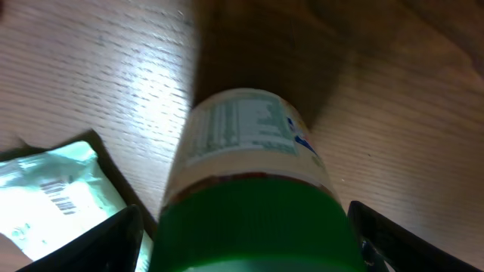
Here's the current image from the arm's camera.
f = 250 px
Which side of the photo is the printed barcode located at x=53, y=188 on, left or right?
left
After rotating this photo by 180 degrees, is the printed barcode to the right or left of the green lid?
right
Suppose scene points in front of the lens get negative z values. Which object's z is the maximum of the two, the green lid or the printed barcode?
the green lid
